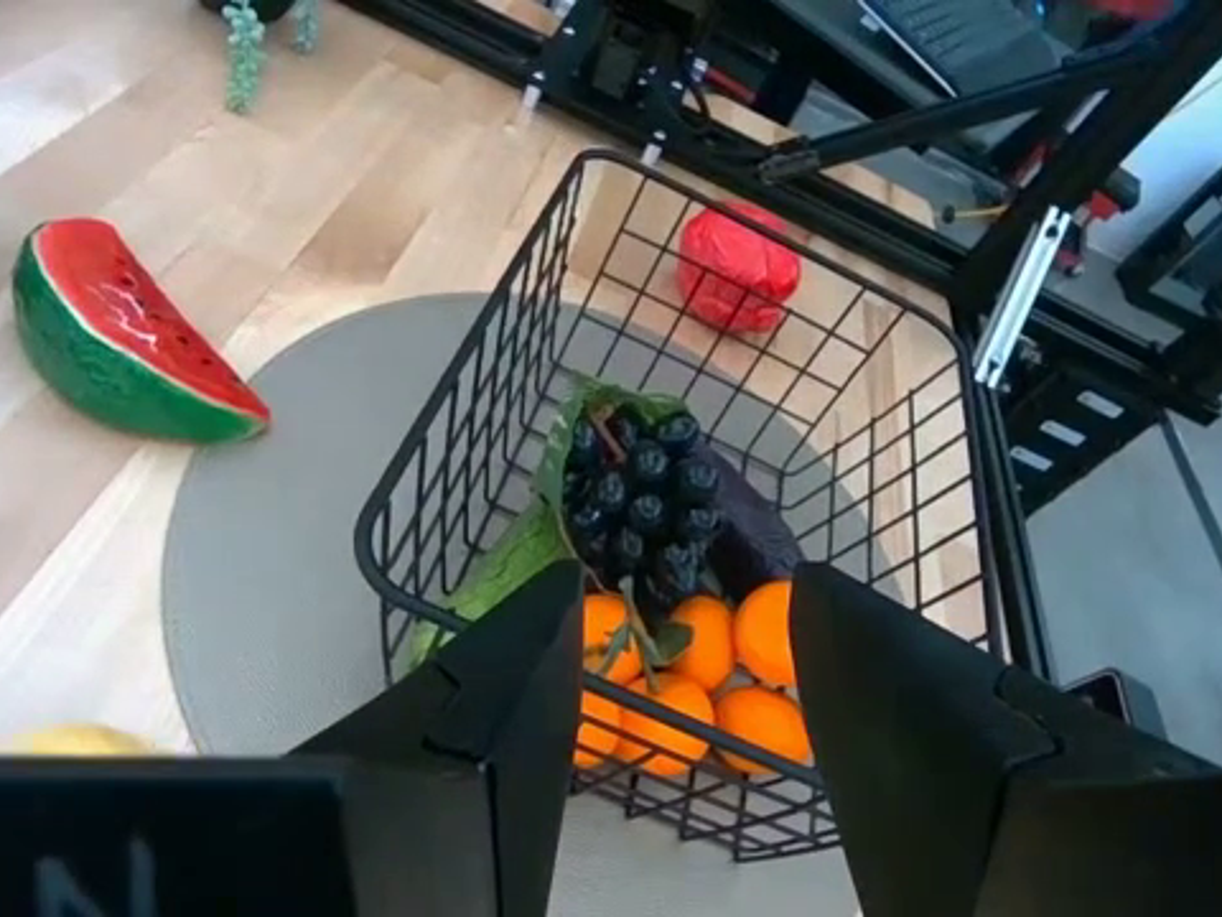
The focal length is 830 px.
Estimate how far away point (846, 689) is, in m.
0.08
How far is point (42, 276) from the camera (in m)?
0.35
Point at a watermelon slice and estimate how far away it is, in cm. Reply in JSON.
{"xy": [113, 345], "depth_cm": 34.4}
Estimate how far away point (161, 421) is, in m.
0.36
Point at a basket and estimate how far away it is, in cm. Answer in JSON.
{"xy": [798, 431], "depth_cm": 55.2}
